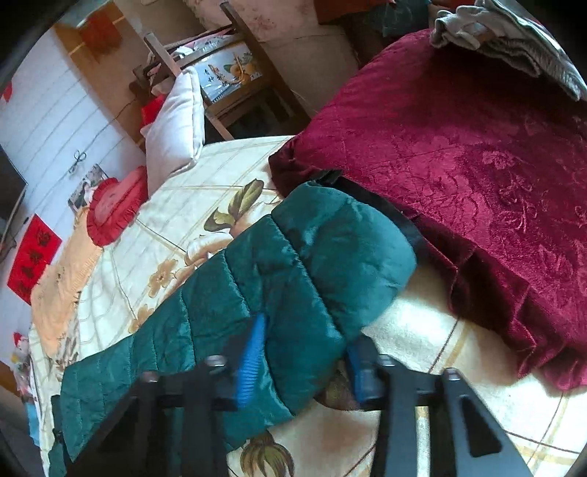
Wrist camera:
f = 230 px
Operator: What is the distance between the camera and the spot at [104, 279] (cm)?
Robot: 36.9
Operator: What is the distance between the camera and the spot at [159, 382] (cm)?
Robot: 6.6
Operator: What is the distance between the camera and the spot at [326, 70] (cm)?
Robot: 72.3
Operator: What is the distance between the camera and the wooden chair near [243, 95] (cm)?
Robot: 66.4
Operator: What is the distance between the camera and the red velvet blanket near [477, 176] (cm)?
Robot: 12.4
